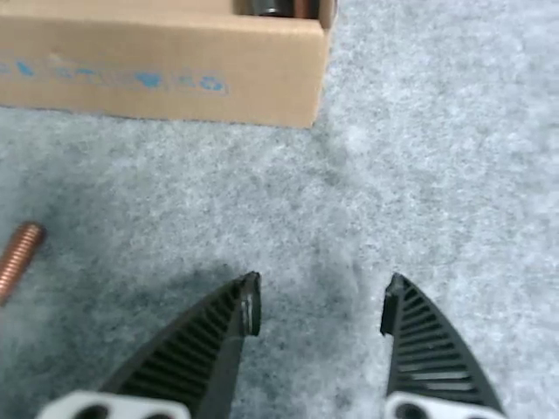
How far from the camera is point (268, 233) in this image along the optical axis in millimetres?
145

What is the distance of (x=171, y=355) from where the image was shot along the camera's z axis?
3.36 inches

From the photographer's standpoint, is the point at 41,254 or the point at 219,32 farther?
the point at 41,254

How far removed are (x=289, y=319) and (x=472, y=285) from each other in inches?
2.59

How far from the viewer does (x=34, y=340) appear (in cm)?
13.1

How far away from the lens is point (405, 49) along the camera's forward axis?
0.592ft

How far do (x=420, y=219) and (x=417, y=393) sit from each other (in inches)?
3.11

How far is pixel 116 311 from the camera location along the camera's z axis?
0.442 feet

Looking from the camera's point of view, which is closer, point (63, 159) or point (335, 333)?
point (335, 333)

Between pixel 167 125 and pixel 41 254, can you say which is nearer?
pixel 41 254

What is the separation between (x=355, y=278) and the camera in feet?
0.461

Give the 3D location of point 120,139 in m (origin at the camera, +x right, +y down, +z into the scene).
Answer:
(-0.068, -0.029, 0.160)

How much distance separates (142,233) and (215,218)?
2.7 centimetres

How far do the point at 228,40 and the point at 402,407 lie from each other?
0.109 m

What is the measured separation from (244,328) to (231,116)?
0.285 ft

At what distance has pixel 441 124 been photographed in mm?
165

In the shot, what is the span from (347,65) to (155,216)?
105mm

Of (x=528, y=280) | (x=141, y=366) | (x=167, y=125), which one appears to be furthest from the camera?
(x=167, y=125)

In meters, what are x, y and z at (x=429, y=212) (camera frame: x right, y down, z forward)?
(0.053, 0.001, 0.150)

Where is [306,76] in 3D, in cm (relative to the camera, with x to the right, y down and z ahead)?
(0.6, -4.5, 13.4)

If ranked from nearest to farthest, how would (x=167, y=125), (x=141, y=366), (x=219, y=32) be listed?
(x=141, y=366) < (x=219, y=32) < (x=167, y=125)

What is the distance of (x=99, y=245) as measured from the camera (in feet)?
0.469

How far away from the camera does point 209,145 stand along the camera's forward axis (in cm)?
15.9
